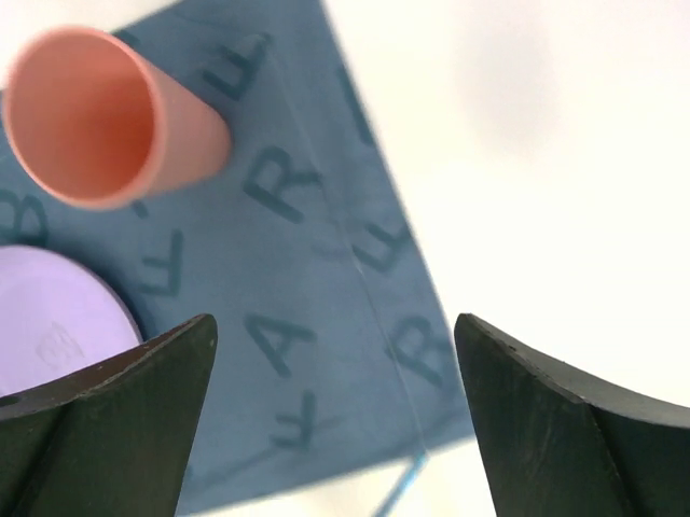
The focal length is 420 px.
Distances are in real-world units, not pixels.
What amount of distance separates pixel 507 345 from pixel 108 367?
98 mm

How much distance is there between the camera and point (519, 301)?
0.34 metres

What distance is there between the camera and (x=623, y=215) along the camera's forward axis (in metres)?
0.32

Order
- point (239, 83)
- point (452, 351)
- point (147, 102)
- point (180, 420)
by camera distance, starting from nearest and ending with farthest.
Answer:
point (180, 420)
point (147, 102)
point (239, 83)
point (452, 351)

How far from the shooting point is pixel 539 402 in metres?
0.09

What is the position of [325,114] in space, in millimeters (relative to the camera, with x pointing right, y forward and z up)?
(-15, 321, 112)

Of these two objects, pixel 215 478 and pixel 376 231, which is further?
pixel 215 478

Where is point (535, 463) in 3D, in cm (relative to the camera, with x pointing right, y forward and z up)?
(4.1, 9.0, -4.3)

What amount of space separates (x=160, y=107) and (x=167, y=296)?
194mm

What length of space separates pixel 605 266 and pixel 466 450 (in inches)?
7.53

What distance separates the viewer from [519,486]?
0.10 m

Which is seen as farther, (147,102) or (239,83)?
(239,83)

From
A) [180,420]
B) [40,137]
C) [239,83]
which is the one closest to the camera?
[180,420]

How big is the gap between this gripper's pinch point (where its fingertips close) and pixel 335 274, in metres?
0.20

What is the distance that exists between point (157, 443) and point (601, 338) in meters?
0.34

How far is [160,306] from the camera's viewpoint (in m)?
0.36

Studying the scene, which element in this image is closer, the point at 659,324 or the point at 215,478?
the point at 659,324

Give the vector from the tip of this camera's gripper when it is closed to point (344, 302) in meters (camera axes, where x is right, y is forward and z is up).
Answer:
(0.003, 0.198, -0.013)

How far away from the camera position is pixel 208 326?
139mm

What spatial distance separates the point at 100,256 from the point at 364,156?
23.9 centimetres

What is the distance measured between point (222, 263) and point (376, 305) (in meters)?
0.13

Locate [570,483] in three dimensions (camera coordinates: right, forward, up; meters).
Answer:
(0.041, 0.076, -0.040)

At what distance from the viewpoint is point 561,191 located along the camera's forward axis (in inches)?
12.50

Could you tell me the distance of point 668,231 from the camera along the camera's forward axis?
1.035 feet

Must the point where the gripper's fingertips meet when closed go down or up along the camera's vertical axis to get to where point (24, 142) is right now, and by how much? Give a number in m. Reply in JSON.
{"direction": "up", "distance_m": 0.083}

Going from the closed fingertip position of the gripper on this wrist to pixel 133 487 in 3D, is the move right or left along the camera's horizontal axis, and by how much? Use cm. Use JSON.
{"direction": "left", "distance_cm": 4.2}

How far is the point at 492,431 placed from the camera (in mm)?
114
